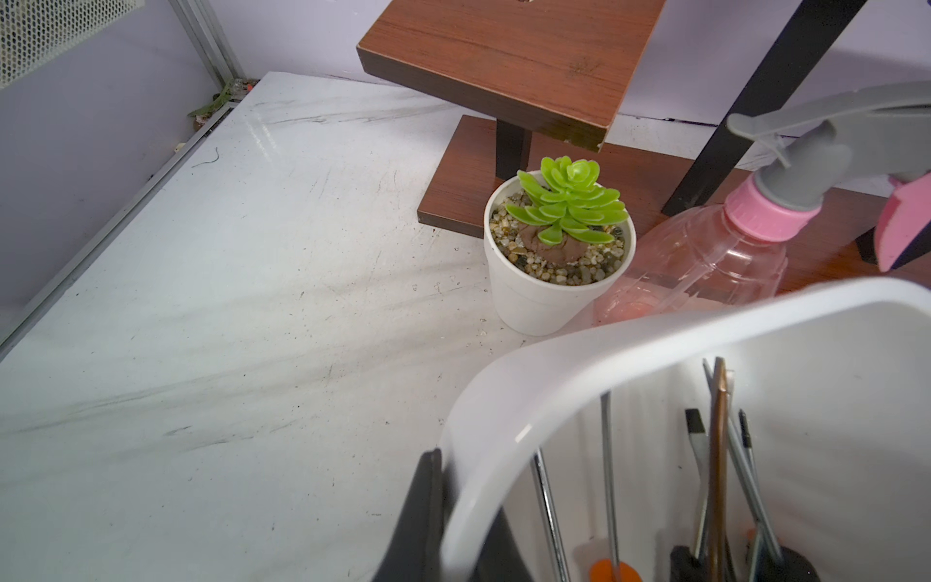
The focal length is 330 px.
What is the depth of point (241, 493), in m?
0.21
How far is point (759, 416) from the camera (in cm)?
15.4
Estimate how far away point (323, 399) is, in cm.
23.9
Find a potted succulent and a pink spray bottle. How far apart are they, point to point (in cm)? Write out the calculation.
Potted succulent: pixel (560, 237), depth ≈ 19.3 cm
Pink spray bottle: pixel (709, 261), depth ≈ 17.3 cm
Offset across the image ≈ 7.5 cm
Depth offset = 19.3 − 17.3 = 2.0 cm
Straight-line distance = √(offset across the image² + depth offset²) = √(7.5² + 2.0²) = 7.8 cm
